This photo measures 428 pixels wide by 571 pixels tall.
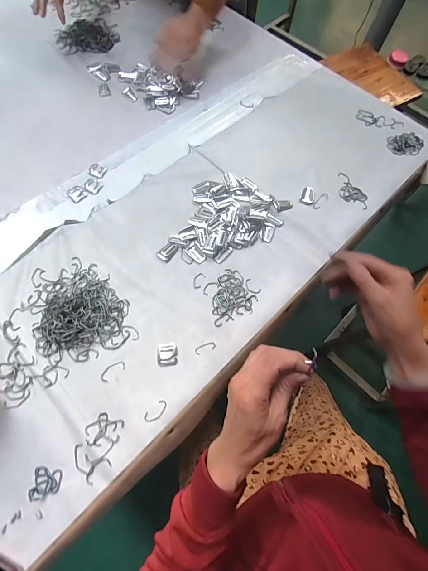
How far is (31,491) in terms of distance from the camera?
39.4 cm

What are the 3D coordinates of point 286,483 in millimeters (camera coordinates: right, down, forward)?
(109, 301, 443)

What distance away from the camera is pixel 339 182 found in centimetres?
62.1

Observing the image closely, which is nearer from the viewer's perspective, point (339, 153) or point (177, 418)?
point (177, 418)

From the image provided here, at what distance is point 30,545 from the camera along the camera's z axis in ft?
1.23

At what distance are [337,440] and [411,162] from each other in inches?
23.66

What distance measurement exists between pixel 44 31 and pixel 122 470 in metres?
1.05

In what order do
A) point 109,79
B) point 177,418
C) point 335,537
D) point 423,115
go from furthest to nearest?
point 423,115 > point 109,79 > point 177,418 > point 335,537

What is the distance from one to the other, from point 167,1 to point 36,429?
1.14m

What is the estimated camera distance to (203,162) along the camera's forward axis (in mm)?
621

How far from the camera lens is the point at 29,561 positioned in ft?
1.22

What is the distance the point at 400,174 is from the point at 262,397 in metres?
0.61

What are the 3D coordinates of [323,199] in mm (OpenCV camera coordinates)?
(227, -180, 598)

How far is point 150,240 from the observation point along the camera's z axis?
54.9cm

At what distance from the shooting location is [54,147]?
2.087 ft

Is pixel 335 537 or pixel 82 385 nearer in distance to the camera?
pixel 335 537

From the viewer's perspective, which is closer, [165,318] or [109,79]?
[165,318]

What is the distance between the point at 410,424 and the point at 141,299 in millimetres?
418

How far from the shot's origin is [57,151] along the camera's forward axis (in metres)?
0.63

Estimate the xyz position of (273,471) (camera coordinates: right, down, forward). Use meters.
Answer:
(0.100, 0.316, 0.495)

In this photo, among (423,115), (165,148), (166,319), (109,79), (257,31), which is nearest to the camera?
(166,319)

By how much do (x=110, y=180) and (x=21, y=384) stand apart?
40.9cm

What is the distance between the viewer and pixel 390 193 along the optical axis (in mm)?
602
